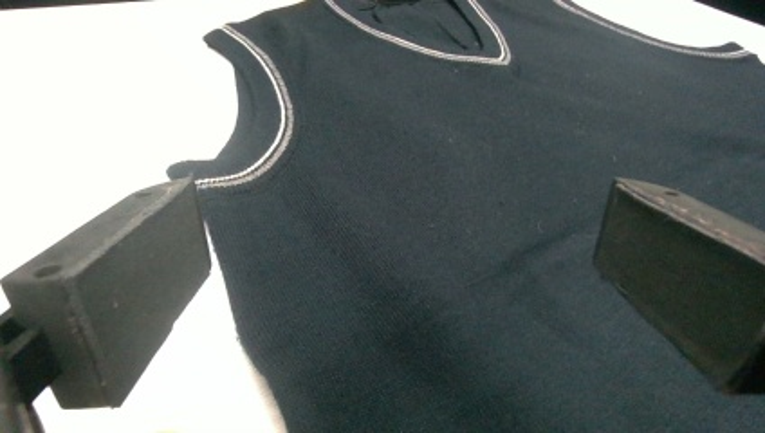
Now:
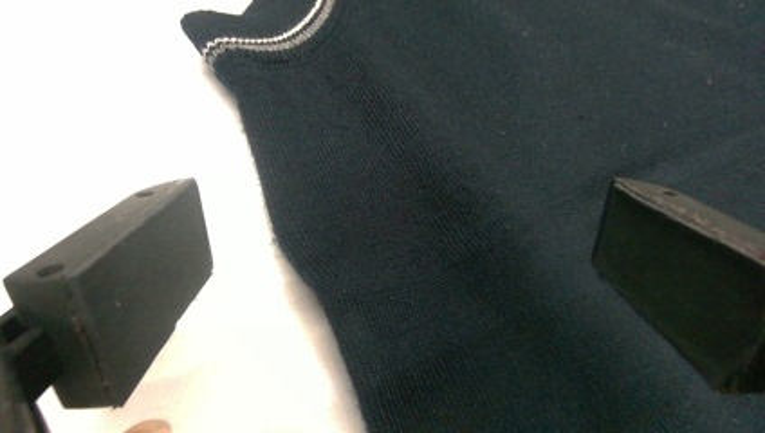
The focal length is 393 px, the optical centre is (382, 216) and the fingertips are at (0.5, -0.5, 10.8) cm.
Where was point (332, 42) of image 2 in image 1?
[288, 169]
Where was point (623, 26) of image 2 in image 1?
[538, 121]
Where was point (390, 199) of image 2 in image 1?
[335, 293]
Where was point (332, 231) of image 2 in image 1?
[284, 326]
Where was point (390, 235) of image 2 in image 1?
[335, 323]
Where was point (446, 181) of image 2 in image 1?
[378, 273]
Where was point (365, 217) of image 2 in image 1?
[313, 311]
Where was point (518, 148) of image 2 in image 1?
[445, 237]
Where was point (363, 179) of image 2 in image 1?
[312, 279]
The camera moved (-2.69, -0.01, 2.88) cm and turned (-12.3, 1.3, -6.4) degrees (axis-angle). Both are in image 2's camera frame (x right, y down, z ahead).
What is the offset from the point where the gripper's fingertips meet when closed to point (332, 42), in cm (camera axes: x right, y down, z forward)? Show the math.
Match in image 1: (288, 169)
Lens distortion: small
With the camera's turn undone = (288, 169) rotated by (12.3, -1.3, 6.4) degrees = (284, 68)
Shift in x = 284 - 332 = -48 px
Pixels from centre = 284 - 382 = -98 px
Depth = (focal length · move right - pixels from centre · move ahead) / shift = (393 · (-2.69) - (-98) · 2.88) / (-48) = (-1057.17 - (-282.24)) / (-48) = -774.93 / (-48) = 16.1 cm
Right of the camera = (x - centre x) · depth / focal length = (332 - 382) · 16.1 / 393 = -2.0 cm
Down from the camera = (y - centre y) · depth / focal length = (42 - 216) · 16.1 / 393 = -7.1 cm
Offset = (right, down, depth) - fingertips = (-2.0, -7.1, 16.1) - (0.5, -0.5, 10.8) = (-2.5, -6.6, 5.3) cm
Would the fingertips close on that exact spot? no
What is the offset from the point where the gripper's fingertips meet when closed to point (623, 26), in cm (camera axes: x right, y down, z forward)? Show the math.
Match in image 1: (538, 121)
Lens distortion: small
With the camera's turn undone = (538, 121) rotated by (12.3, -1.3, 6.4) degrees = (554, 46)
Shift in x = 554 - 623 = -69 px
Pixels from centre = 554 - 382 = 172 px
Depth = (focal length · move right - pixels from centre · move ahead) / shift = (393 · (-2.69) - 172 · 2.88) / (-69) = (-1057.17 - 495.36) / (-69) = -1552.53 / (-69) = 22.5 cm
Right of the camera ≈ 13.9 cm
Down from the camera ≈ -11.1 cm
Offset = (right, down, depth) - fingertips = (13.9, -11.1, 22.5) - (0.5, -0.5, 10.8) = (13.4, -10.6, 11.7) cm
Would the fingertips close on that exact spot? no
